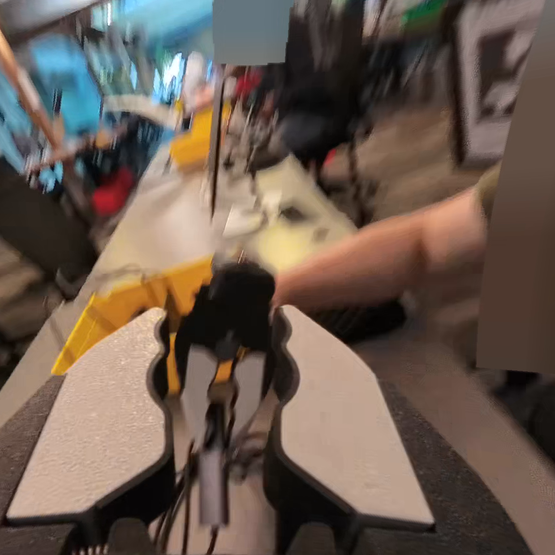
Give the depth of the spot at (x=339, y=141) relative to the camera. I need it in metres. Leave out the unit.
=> 2.25
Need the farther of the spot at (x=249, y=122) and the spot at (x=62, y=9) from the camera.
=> spot at (x=62, y=9)
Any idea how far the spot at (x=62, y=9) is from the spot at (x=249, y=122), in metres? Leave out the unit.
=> 4.97
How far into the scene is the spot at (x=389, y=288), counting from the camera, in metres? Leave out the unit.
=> 0.49
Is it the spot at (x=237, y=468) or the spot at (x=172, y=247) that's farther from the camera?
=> spot at (x=172, y=247)
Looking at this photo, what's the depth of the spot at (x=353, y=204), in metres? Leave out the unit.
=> 2.60
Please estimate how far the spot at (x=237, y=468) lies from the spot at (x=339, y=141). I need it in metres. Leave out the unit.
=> 2.14
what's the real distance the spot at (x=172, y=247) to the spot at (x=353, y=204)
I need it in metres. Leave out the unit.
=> 1.74
